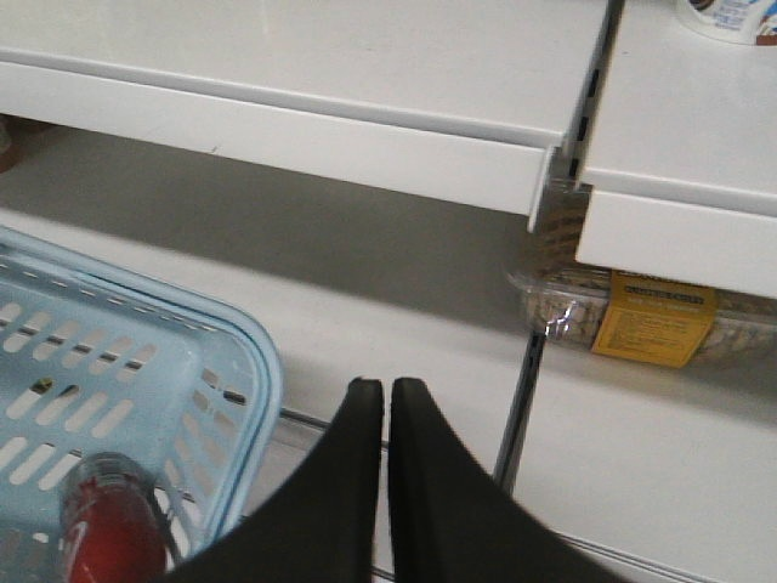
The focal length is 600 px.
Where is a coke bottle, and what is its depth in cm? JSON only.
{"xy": [112, 526], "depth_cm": 34.6}
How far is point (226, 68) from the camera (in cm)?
29.3
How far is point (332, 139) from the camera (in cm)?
27.1
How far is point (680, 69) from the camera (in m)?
0.28
